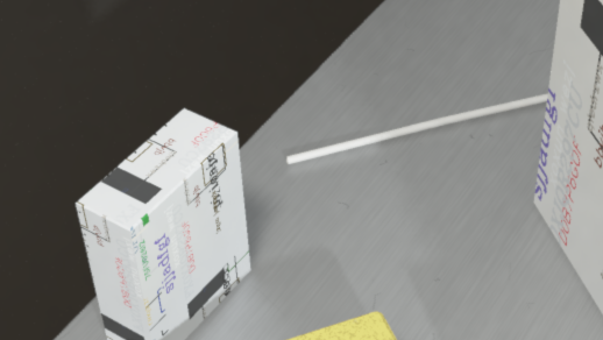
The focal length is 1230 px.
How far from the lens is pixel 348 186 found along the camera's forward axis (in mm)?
633

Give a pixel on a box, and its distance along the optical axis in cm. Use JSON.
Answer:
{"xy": [167, 235], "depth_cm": 51.5}

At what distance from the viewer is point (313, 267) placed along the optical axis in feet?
1.95

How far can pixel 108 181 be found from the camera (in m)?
0.51

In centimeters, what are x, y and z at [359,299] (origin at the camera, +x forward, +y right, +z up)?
(57.8, 2.7, -6.1)

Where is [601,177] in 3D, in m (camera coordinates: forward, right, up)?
(0.532, 0.131, -0.003)

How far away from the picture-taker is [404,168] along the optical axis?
0.64 meters

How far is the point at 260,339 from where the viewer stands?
563 millimetres

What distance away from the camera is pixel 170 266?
52.7 cm

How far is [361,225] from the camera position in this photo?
0.61m

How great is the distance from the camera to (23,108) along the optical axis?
0.94 m

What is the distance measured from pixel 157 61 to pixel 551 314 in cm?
58.9
